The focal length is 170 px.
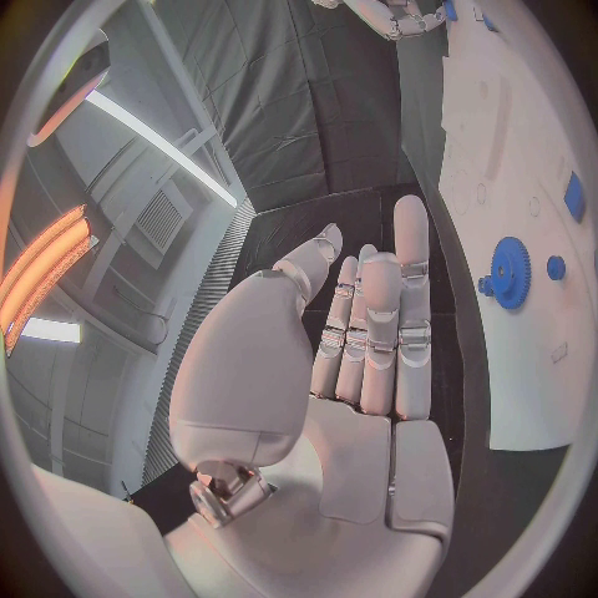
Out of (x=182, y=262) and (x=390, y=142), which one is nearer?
(x=390, y=142)

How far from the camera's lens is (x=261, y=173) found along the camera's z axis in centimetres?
124.1

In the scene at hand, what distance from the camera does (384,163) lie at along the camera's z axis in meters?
0.913

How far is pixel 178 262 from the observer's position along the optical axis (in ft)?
5.372

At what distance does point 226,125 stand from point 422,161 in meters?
1.364

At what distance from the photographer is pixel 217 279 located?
132.1cm

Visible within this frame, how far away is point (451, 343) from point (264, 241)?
127.0cm

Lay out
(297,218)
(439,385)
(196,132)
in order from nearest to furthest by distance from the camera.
(439,385)
(297,218)
(196,132)

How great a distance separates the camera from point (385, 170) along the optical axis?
94.0 centimetres

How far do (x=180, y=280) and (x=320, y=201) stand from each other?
1.539m

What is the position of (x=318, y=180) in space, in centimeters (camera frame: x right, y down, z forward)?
(12.4, -73.0, 116.0)

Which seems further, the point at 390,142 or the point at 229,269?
the point at 229,269

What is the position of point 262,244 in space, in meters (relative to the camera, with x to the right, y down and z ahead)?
(-0.304, -0.339, 1.246)

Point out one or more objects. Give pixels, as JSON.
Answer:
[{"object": "toothed disc", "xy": [508, 269]}]

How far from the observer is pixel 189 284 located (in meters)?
1.496

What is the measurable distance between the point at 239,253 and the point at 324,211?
0.736 meters

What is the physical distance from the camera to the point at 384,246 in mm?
806

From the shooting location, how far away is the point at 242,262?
125.8 cm
